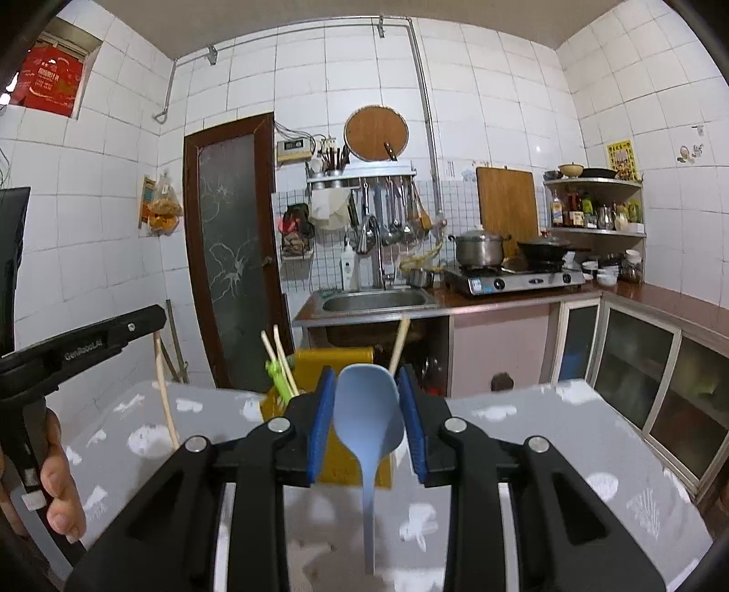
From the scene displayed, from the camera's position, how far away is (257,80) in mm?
1289

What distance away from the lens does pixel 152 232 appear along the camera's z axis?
4.596 feet

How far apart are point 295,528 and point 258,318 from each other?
153.4cm

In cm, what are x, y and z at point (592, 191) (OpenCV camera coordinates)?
(147.9, -70.5, 128.1)

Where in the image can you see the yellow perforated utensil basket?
[351, 460]

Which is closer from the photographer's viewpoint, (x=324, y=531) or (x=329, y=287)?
(x=324, y=531)

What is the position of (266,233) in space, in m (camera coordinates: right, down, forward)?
(-0.572, -0.379, 1.521)

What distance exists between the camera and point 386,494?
0.286 metres

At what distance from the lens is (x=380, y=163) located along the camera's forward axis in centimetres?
142.4

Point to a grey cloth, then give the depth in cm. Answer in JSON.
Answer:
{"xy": [524, 424], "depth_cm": 36.5}

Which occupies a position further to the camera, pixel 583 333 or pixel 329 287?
pixel 329 287

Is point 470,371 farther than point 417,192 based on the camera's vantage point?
No

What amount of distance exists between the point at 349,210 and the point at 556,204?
4.440ft

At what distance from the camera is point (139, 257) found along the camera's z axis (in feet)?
4.234

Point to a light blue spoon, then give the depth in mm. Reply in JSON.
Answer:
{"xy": [368, 410], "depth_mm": 119}

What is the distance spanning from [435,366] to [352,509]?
1.037 meters

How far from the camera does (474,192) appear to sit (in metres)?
1.501

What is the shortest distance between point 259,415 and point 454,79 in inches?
78.89

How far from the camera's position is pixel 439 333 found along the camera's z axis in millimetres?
1154

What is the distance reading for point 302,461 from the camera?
0.065m
